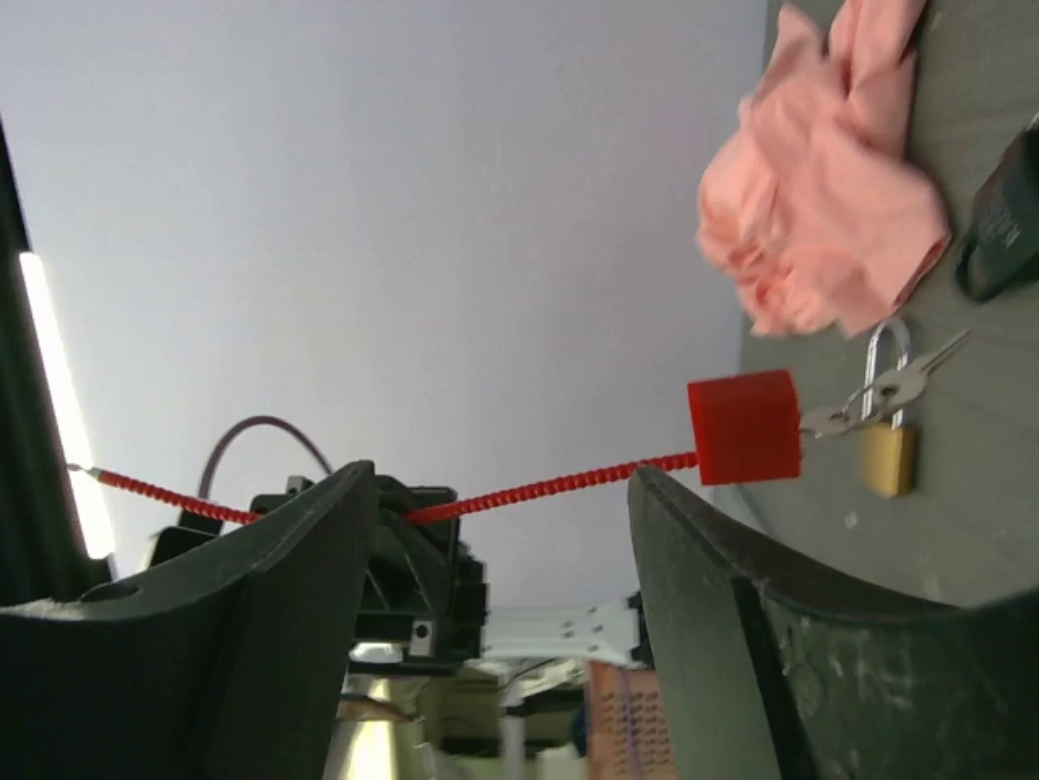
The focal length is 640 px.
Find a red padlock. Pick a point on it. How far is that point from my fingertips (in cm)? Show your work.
Where the fingertips would meet: pixel (501, 473), depth ≈ 14.9 cm
Red padlock: pixel (744, 415), depth ≈ 18.8 cm
Ahead = object depth − fingertip depth = 18.8 − 14.9 = 3.9 cm
Right of the fingertips ≈ 7.1 cm
Down from the fingertips ≈ -1.3 cm
Straight-line distance = √(ahead² + right² + down²) = √(3.9² + 7.1² + (-1.3)²) = 8.2 cm
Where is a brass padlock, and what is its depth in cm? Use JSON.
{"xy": [885, 459], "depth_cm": 41.3}
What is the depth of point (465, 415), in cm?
89.1
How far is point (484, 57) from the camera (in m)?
0.754
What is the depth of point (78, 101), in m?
0.789
